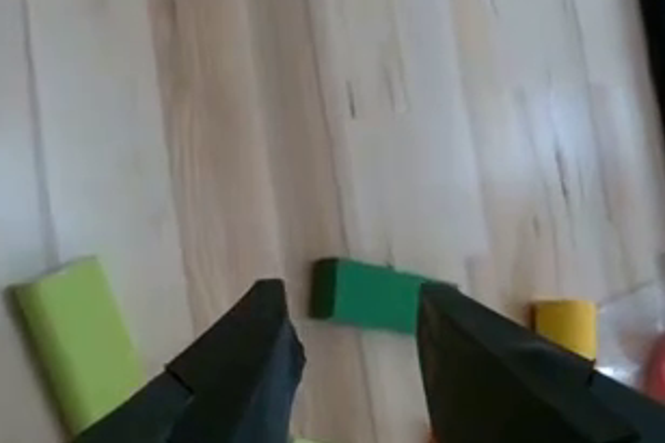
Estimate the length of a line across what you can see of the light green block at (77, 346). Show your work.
Actual size ≈ 2.6 cm
Endpoints: (38, 362), (125, 328)
Apparent size = sqrt((125 - 38)^2 + (362 - 328)^2) = 93 px
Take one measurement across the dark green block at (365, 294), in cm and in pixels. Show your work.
Actual size ≈ 2.5 cm
Endpoints: (359, 327), (372, 266)
Apparent size = sqrt((372 - 359)^2 + (327 - 266)^2) = 62 px
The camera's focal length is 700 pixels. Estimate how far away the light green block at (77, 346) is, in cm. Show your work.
Distance = focal length * actual size / apparent size = 700 * 2.6 / 93 = 19.6 cm
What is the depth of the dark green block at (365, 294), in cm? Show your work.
Distance = focal length * actual size / apparent size = 700 * 2.5 / 62 = 28.2 cm
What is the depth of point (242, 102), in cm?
27.0
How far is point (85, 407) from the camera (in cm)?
20.2
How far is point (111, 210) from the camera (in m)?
0.230
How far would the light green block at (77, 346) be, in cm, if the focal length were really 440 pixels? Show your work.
Distance = focal length * actual size / apparent size = 440 * 2.6 / 93 = 12.3 cm
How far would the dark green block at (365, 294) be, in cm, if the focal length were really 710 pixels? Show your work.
Distance = focal length * actual size / apparent size = 710 * 2.5 / 62 = 28.6 cm
